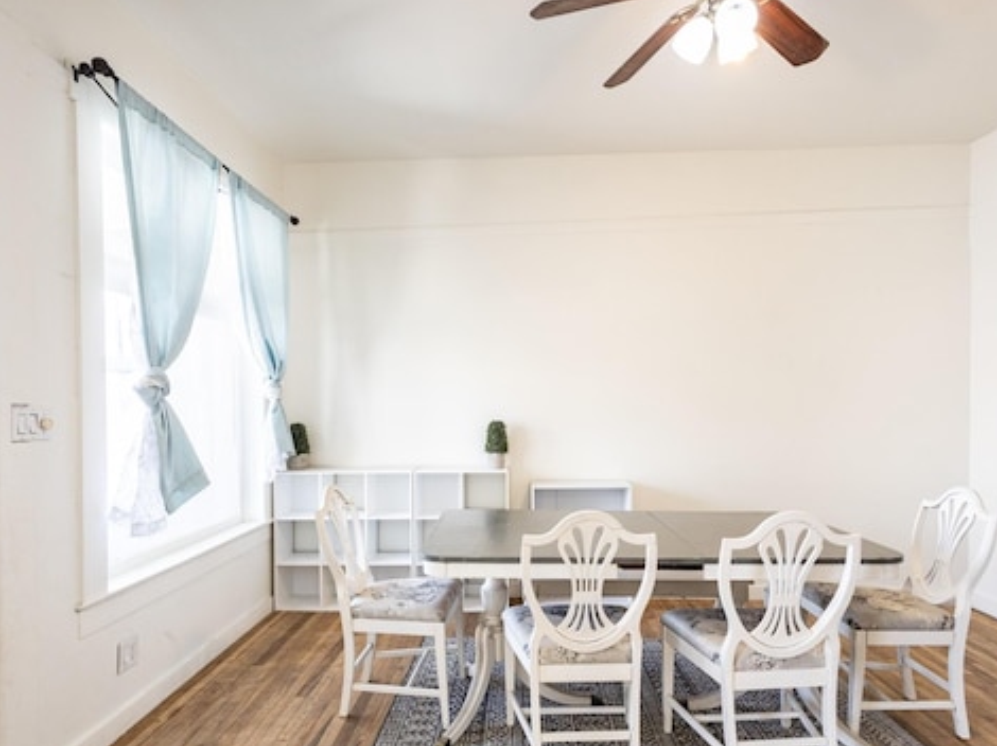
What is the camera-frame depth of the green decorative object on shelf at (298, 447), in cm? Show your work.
Opposite edges: (300, 422), (299, 468)
Real span parallel to the image plane ~ 30.9 cm
Span in pixels = sqrt((300 - 299)**2 + (468 - 422)**2) = 46 px
Focal length ~ 570 px
Depth = focal length * real span / span in pixels = 570 * 30.9 / 46 = 382.9 cm
